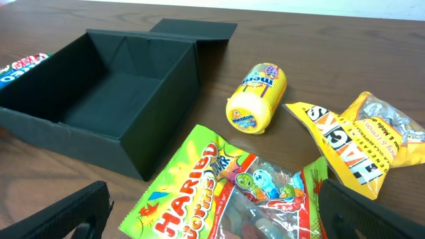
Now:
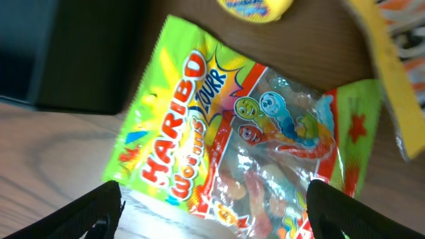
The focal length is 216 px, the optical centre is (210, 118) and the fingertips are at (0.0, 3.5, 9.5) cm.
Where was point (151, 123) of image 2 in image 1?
[172, 187]
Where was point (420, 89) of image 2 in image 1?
[351, 165]
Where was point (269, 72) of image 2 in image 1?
[259, 159]
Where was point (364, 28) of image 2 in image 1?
[311, 133]
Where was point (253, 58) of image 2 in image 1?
[248, 151]
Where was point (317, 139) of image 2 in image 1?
[294, 197]
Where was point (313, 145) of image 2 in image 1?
[292, 199]
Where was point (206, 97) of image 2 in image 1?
[216, 169]
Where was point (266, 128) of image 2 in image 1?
[259, 195]
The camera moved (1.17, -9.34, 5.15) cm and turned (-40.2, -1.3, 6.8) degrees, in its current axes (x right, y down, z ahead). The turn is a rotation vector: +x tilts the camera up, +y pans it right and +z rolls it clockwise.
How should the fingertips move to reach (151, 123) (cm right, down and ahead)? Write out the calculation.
Same point in image 1: (172, 187)
Lens distortion: small
With the camera's turn undone = (172, 187) rotated by (40.2, 1.3, -6.8) degrees = (175, 33)
Shift in y = 33 − 123 = -90 px
Pixels from centre = 33 − 118 = -85 px
Depth = (focal length × move down − pixels from centre × move ahead) ÷ shift = (216 × (-9.34) − (-85) × 5.15) ÷ (-90) = (-2017.44 − (-437.75)) ÷ (-90) = -1579.69 ÷ (-90) = 17.6 cm
Right of the camera = (x − centre x) × depth ÷ focal length = (151 − 210) × 17.6 ÷ 216 = -4.8 cm
Down from the camera = (y − centre y) × depth ÷ focal length = (123 − 118) × 17.6 ÷ 216 = 0.4 cm
Offset = (right, down, depth) − fingertips = (-4.8, 0.4, 17.6) − (0.0, 3.5, 9.5) = (-4.8, -3.1, 8.1) cm
Would closing now pinch that exact spot? no
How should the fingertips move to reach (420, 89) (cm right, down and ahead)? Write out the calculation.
Same point in image 1: (351, 165)
Lens distortion: small
With the camera's turn undone = (351, 165) rotated by (40.2, 1.3, -6.8) degrees = (374, -19)
Shift in y = -19 − 89 = -108 px
Pixels from centre = -19 − 118 = -137 px
Depth = (focal length × move down − pixels from centre × move ahead) ÷ shift = (216 × (-9.34) − (-137) × 5.15) ÷ (-108) = (-2017.44 − (-705.55)) ÷ (-108) = -1311.89 ÷ (-108) = 12.1 cm
Right of the camera = (x − centre x) × depth ÷ focal length = (420 − 210) × 12.1 ÷ 216 = 11.8 cm
Down from the camera = (y − centre y) × depth ÷ focal length = (89 − 118) × 12.1 ÷ 216 = -1.6 cm
Offset = (right, down, depth) − fingertips = (11.8, -1.6, 12.1) − (0.0, 3.5, 9.5) = (11.8, -5.1, 2.6) cm
Would closing now pinch that exact spot? no
